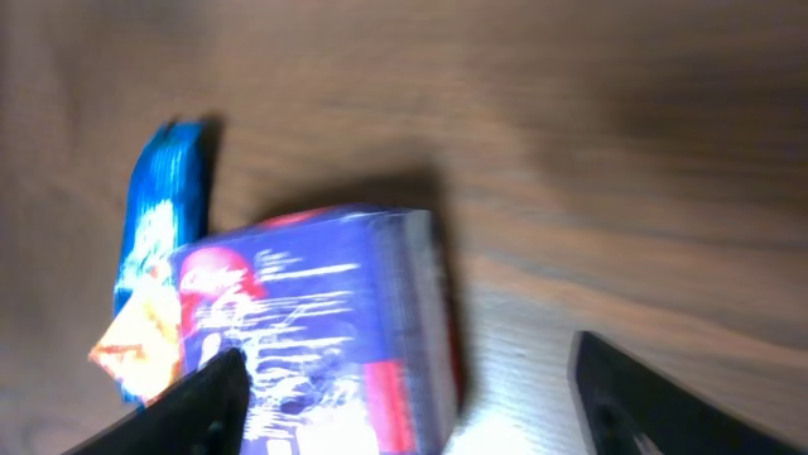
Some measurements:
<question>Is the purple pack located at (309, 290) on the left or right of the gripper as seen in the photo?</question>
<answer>Relative to my fingers, the purple pack is on my left.</answer>
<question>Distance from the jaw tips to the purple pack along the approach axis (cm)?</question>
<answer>The gripper's remaining advance to be level with the purple pack is 7.4 cm.</answer>
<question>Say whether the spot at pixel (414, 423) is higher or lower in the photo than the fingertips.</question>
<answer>The spot at pixel (414, 423) is lower in the photo.</answer>
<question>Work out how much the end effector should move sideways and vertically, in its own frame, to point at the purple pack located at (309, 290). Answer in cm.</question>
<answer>Aligning the claw with the purple pack located at (309, 290) in the gripper's own frame takes 3.9 cm to the left and 2.5 cm down.</answer>
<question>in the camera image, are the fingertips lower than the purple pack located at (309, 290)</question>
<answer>Yes.</answer>
